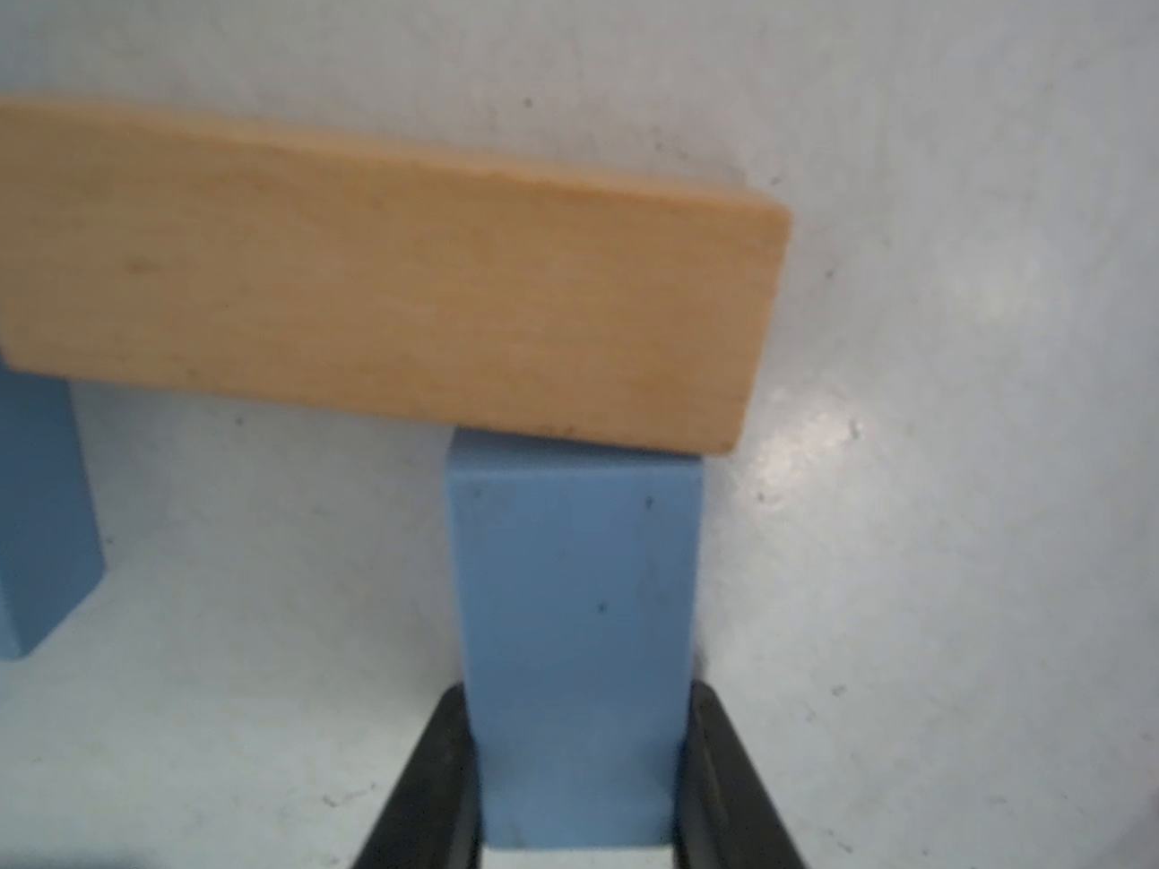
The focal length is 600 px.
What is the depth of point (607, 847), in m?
0.084
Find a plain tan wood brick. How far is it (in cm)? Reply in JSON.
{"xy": [367, 275], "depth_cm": 5.6}
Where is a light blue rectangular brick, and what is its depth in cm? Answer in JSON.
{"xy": [573, 584], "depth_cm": 6.9}
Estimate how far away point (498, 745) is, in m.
0.077
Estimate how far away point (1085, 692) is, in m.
0.096
